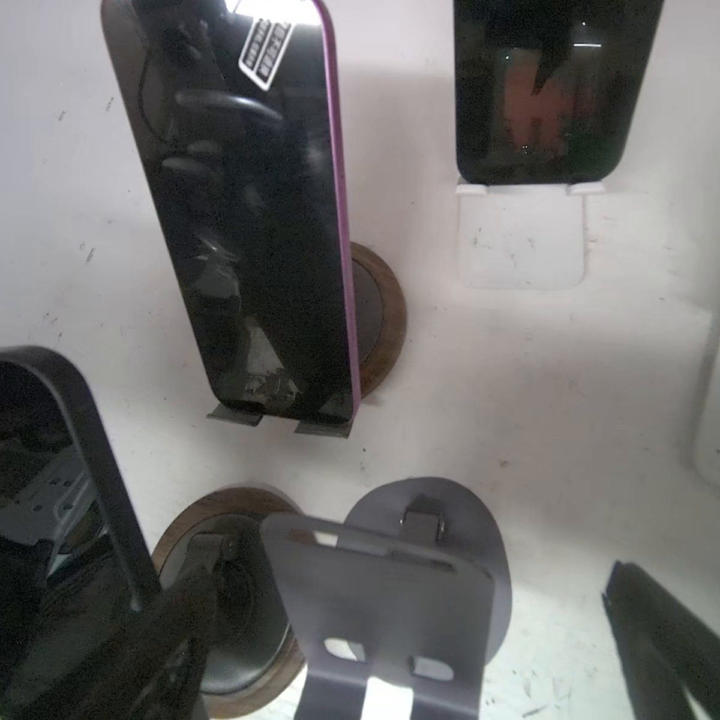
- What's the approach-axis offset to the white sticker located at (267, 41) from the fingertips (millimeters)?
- 76 mm forward.
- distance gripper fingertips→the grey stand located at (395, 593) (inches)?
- Close to 0.5 in.
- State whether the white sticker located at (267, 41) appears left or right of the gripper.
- Easy: left.
